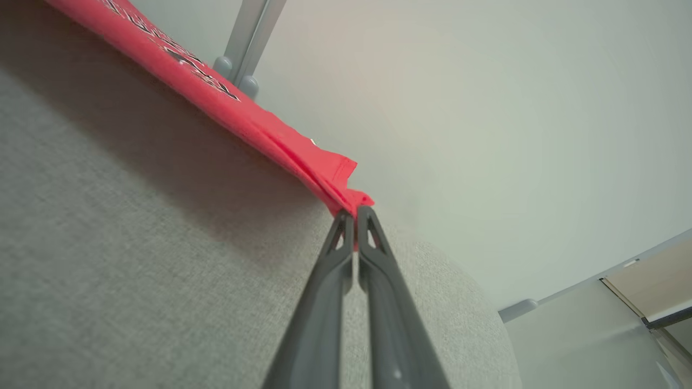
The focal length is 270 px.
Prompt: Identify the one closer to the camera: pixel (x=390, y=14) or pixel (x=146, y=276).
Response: The closer one is pixel (x=146, y=276).

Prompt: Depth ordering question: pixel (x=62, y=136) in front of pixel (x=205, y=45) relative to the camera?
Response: yes

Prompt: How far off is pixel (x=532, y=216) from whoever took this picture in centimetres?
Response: The depth is 60.4 cm.

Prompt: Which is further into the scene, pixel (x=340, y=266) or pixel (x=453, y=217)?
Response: I'd go with pixel (x=453, y=217).

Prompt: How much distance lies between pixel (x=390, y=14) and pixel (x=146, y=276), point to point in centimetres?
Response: 52.6 cm or so.

